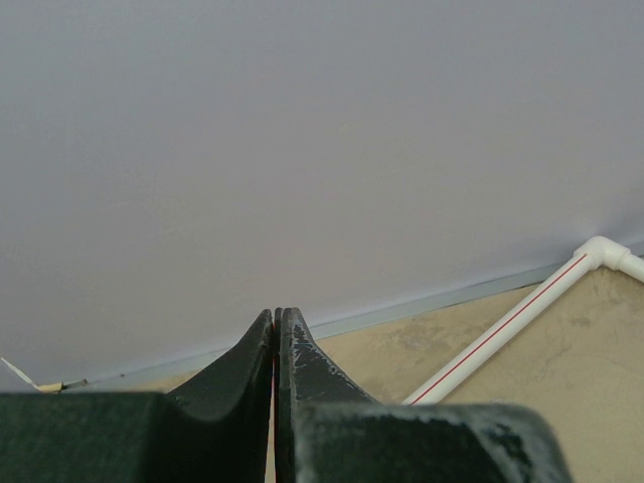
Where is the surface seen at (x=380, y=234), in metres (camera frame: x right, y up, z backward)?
(0.070, 0.008, -0.528)

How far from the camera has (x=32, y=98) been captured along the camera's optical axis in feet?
1.149

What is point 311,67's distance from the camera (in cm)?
38.0

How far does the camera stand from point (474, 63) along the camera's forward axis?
40.7 centimetres

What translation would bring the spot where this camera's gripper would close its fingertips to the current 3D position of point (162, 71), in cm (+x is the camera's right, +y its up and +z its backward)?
(-12.1, 16.9, -21.0)

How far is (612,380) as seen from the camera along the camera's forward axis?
1.598 feet

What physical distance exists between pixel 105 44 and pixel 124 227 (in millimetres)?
186

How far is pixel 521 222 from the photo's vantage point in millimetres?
560

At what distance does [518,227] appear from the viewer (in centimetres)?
56.5

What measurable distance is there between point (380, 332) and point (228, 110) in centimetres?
34.7

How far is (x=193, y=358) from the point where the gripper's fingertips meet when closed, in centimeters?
50.3

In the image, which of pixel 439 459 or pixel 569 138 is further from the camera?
pixel 569 138

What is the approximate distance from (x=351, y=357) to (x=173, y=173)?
0.317 metres

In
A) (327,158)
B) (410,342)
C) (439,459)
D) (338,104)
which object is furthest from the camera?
(410,342)

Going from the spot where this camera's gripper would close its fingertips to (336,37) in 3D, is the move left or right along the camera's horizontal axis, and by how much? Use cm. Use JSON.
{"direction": "right", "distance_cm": 2.6}

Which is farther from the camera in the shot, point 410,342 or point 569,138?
point 410,342

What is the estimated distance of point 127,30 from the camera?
0.333 metres

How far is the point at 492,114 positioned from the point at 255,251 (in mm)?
295

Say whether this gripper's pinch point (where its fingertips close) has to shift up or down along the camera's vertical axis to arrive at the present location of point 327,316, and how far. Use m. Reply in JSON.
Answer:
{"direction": "down", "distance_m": 0.078}

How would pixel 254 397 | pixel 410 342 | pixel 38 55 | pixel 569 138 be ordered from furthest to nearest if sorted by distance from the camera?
pixel 410 342 → pixel 569 138 → pixel 38 55 → pixel 254 397

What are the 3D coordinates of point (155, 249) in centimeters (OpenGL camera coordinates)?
(-18.7, -0.9, -47.7)

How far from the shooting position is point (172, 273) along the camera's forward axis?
0.504 m

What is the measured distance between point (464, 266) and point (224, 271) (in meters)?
0.320

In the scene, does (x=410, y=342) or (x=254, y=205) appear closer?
(x=254, y=205)

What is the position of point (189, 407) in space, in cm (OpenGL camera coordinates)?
(-2.1, -2.6, -6.6)

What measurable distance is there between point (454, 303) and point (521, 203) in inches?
6.19

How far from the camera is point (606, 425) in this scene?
0.456m
